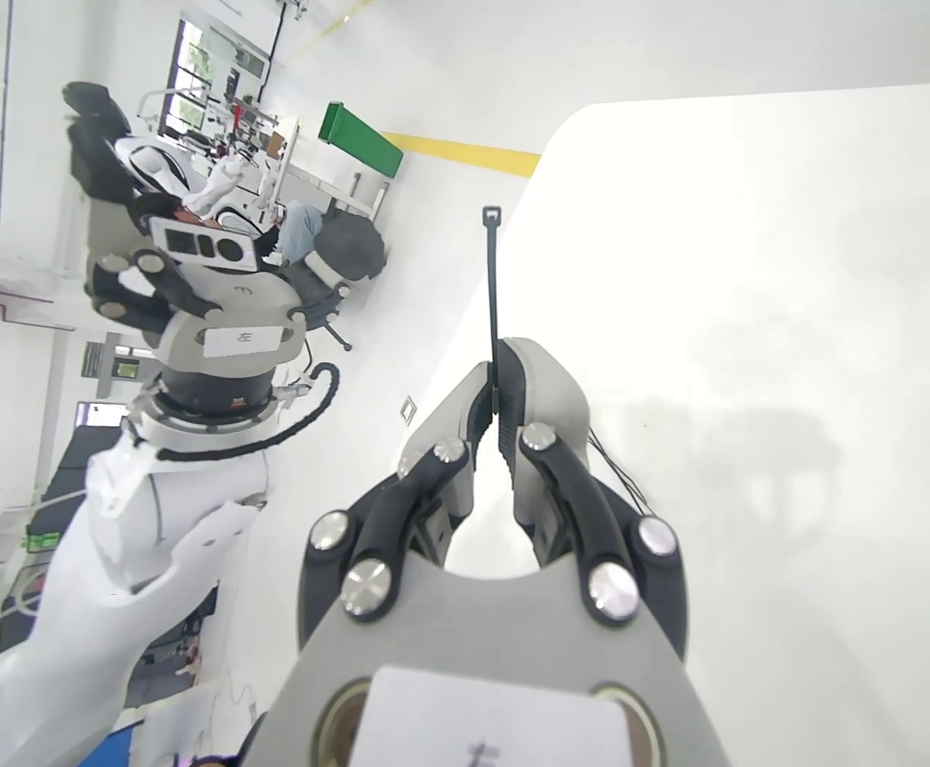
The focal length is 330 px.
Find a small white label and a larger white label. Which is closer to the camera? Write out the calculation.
Small white label: pixel (224, 342), depth ≈ 18.3 cm
Larger white label: pixel (418, 720), depth ≈ 4.3 cm
Comparison: 4.3 < 18.3
Closer: larger white label
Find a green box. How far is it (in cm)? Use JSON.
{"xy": [340, 128], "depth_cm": 206.0}
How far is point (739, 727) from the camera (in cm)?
19.5
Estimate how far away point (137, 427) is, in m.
0.19
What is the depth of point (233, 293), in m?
0.18
